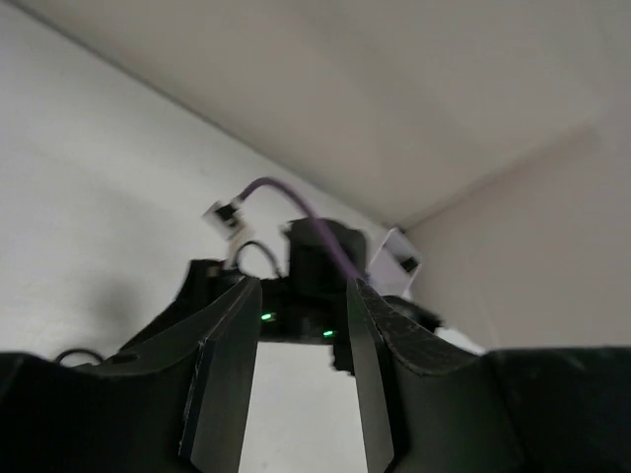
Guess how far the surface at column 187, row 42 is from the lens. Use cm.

59.2 centimeters.

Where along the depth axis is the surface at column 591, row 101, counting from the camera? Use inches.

30.1 inches.

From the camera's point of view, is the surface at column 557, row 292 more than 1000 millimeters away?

No.

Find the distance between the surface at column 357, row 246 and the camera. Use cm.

32.3 centimeters.

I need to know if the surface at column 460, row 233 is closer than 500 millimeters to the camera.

No.

